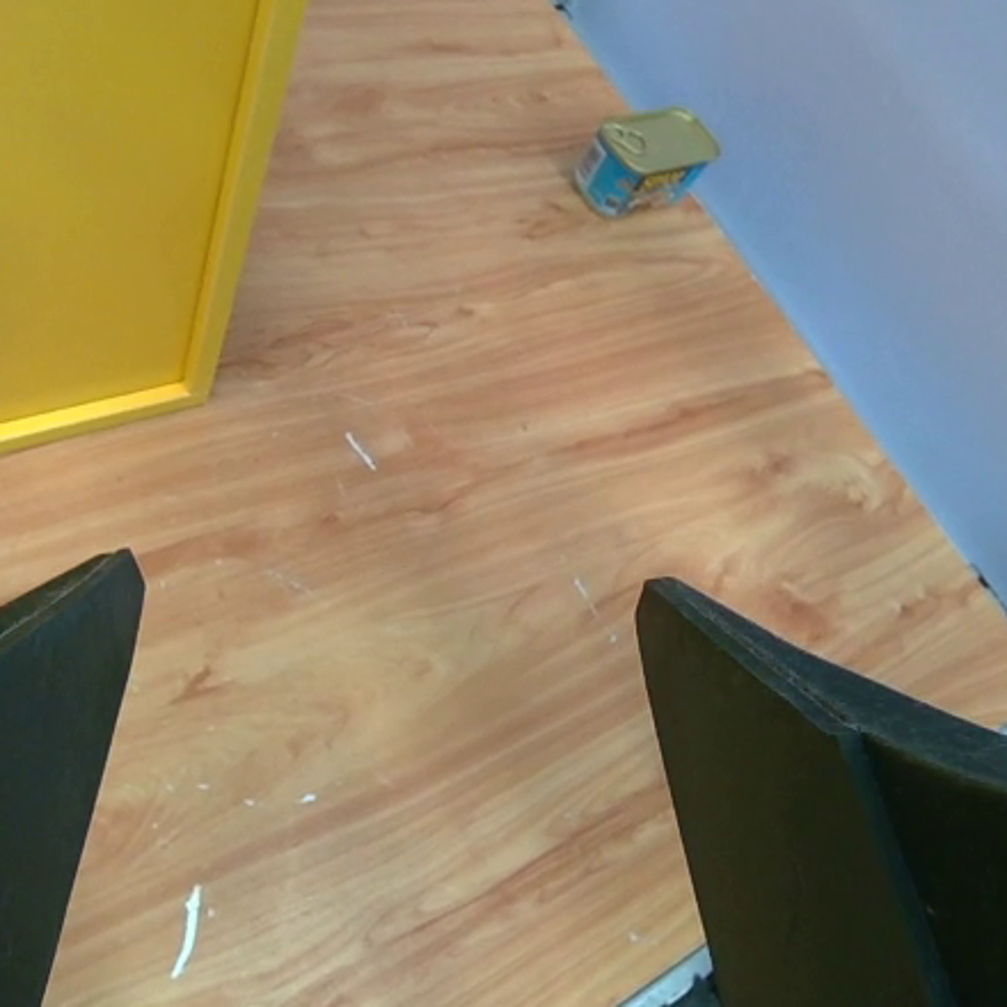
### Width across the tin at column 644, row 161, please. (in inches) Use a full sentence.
To grasp the tin at column 644, row 161, the gripper must open about 2.6 in.

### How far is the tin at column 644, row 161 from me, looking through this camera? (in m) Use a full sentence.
The camera sees the tin at column 644, row 161 at a depth of 0.632 m.

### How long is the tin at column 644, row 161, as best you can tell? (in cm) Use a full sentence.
The length of the tin at column 644, row 161 is about 11.3 cm.

